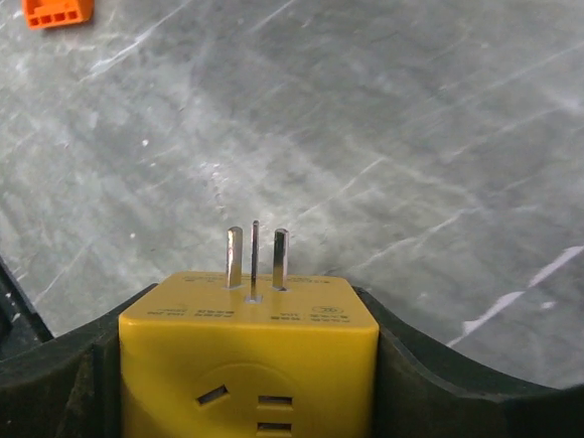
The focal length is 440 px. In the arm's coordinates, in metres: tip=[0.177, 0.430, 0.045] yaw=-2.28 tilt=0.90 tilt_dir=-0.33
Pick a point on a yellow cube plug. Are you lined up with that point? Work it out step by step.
Yellow cube plug: at (245, 383)
Going straight down, the gripper lands at: (292, 281)
Error right in the image ≈ 0.024 m, after correcting for the viewing angle (in raw pixels, the point is left of the landing spot)
Error up in the image ≈ -0.010 m
Image right, in the arm's axes = (cos(yaw), sin(yaw)) = (cos(-2.28), sin(-2.28)) = (-0.651, -0.759)
Image up, in the arm's axes = (-sin(yaw), cos(yaw)) = (0.759, -0.651)
Move = error right * image right + error up * image up = 0.024 * (-0.651, -0.759) + (-0.010) * (0.759, -0.651) = (-0.023, -0.012) m
Goal = tip + move = (0.177, 0.430) + (-0.023, -0.012) = (0.154, 0.418) m
Length of the move = sqrt((-0.023)^2 + (-0.012)^2) = 0.026 m
Lined up (within 0.02 m)? 0.026 >= 0.02, so no
